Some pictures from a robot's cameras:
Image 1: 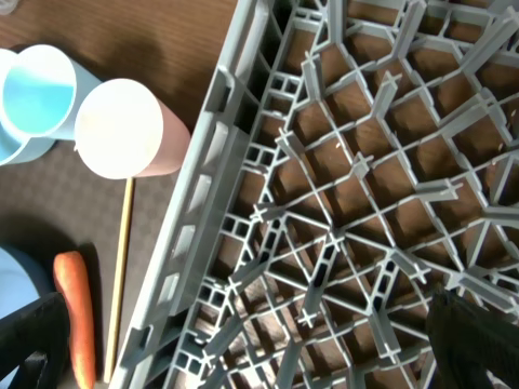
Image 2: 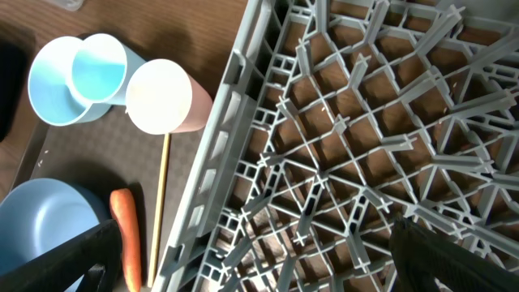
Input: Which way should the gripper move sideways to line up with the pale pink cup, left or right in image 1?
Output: left
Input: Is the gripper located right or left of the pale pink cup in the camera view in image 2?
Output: right
